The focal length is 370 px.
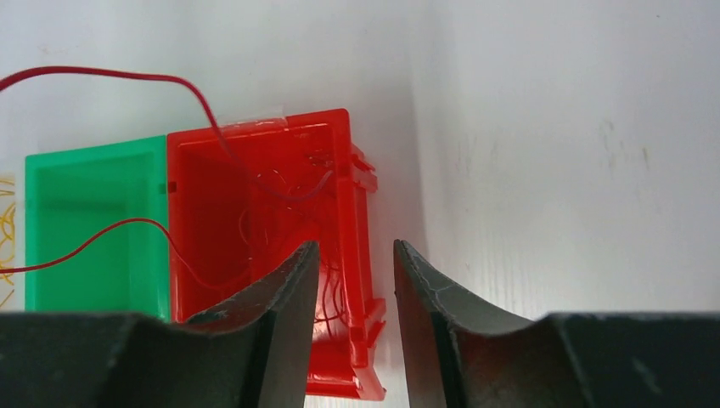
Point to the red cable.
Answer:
[128,75]

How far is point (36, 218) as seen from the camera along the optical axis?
255 millimetres

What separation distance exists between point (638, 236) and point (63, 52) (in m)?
0.52

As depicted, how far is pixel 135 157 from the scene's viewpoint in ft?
0.80

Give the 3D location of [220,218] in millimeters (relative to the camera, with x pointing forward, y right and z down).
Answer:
(257, -97, 9)

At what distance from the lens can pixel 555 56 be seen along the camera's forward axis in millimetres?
248

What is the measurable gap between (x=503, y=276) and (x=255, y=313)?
0.696 ft

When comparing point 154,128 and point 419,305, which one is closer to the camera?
point 419,305

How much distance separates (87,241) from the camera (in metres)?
0.29

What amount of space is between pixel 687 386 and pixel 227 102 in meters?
0.33

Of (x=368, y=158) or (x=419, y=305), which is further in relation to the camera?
(x=368, y=158)

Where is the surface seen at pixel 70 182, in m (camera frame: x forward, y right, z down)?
(0.270, -0.213, -0.017)

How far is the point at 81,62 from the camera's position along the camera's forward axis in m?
0.36

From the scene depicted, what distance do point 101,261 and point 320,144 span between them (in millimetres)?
214

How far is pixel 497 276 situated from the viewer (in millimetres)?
250

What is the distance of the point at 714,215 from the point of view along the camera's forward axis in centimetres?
22.1

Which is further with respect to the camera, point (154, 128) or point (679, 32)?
point (154, 128)

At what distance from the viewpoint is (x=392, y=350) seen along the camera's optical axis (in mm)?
265
